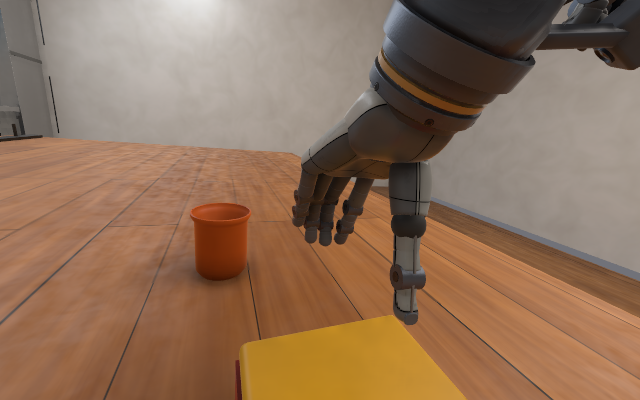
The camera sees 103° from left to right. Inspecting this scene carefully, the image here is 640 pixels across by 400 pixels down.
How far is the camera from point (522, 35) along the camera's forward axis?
0.09 meters

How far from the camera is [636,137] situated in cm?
249.3

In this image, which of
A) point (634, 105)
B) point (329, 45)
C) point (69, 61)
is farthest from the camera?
point (329, 45)

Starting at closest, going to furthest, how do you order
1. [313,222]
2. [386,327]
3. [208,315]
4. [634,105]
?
[386,327] < [313,222] < [208,315] < [634,105]

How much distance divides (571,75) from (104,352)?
4.40 m

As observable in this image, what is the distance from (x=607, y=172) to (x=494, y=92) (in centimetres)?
390.5

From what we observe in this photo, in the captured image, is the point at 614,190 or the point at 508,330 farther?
the point at 614,190

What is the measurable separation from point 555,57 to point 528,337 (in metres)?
4.22

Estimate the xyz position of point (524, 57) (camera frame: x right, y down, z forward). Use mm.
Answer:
(79, -55, 99)

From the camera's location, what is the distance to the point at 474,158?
13.435 feet

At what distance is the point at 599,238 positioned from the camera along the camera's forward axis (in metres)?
2.74

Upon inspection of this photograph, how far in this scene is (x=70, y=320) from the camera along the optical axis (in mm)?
286

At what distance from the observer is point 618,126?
2.61m

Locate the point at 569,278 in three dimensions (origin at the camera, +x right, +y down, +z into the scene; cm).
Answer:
(215.9, 67.9, 222.9)

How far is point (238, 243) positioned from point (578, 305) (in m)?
0.54

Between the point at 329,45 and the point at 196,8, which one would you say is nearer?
the point at 196,8

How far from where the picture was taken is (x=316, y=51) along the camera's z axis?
4.25m

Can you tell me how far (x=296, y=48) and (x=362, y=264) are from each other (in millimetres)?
4490

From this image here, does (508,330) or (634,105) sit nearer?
(508,330)

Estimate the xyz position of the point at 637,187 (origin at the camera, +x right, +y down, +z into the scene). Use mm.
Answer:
(3066, -121, 2488)

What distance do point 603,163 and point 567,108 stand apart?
0.74 meters

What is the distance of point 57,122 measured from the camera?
11.167 ft

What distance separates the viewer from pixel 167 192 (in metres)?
0.79
